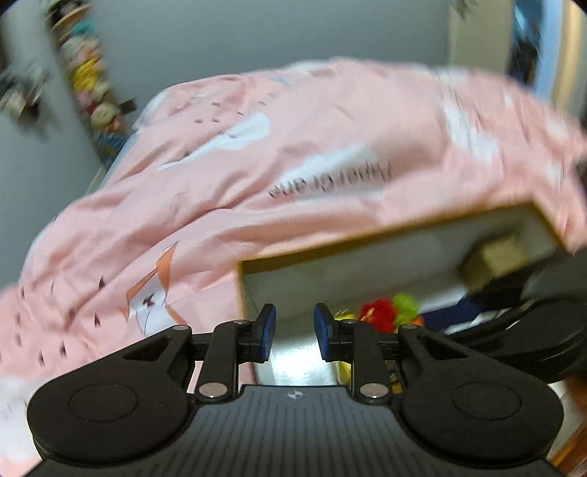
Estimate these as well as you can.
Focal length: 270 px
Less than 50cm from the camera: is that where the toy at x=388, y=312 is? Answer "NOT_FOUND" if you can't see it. yes
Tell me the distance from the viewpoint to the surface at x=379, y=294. 27.3cm
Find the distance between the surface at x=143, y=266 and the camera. 27.9cm
